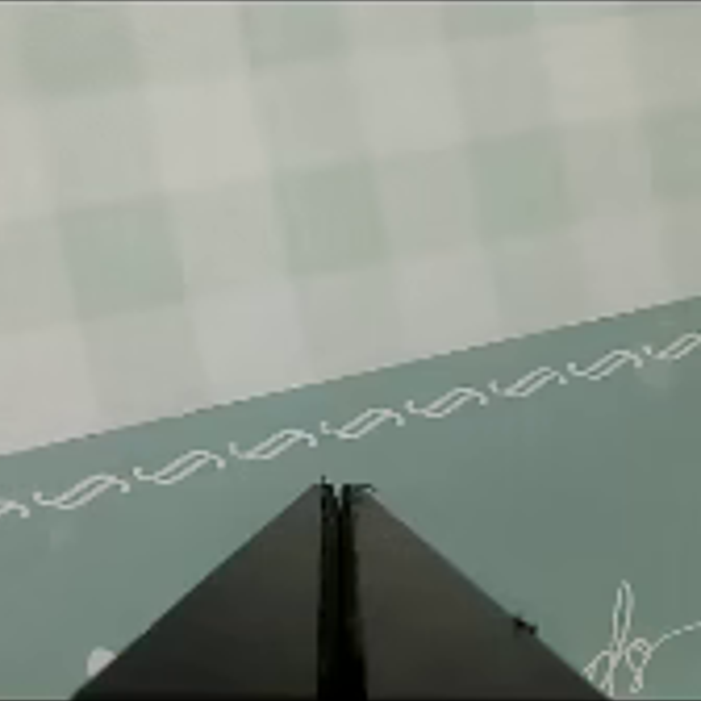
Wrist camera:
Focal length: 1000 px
If you measured from the camera, would pixel 623,81 or pixel 98,210 be closer?

pixel 98,210

Is pixel 511,411 out past 18 centimetres from the camera? Reply YES or NO.

YES

What depth does the camera see pixel 394,419 at?

roughly 38.1 centimetres

